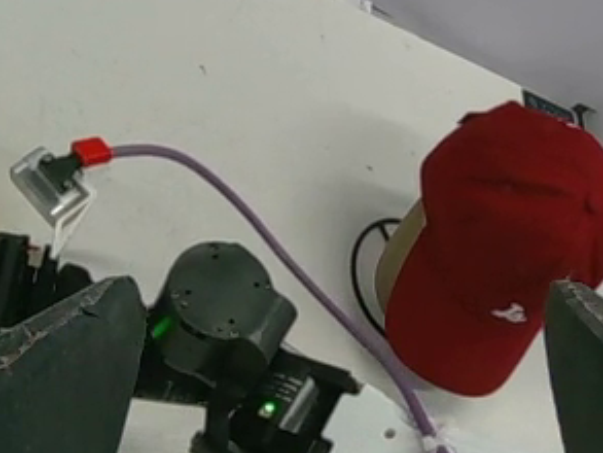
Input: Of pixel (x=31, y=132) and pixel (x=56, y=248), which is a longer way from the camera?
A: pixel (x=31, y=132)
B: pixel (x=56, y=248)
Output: A
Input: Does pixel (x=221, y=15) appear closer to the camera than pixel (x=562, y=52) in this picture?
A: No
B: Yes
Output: B
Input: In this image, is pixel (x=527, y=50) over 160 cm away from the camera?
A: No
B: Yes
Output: A
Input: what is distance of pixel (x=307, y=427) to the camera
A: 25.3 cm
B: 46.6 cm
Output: B
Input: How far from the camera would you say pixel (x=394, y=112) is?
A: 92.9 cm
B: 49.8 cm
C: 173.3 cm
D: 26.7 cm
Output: A
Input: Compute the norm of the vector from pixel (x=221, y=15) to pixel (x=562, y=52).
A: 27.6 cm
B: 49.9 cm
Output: B
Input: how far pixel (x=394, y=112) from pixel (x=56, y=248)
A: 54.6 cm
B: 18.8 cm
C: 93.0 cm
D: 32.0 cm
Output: A
